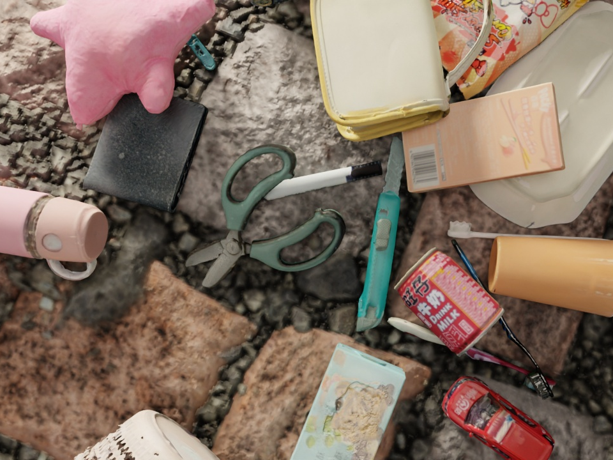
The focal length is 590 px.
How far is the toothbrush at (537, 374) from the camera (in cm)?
60.6
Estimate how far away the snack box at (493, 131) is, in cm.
58.9
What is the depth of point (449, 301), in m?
0.551
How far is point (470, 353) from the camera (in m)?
0.603
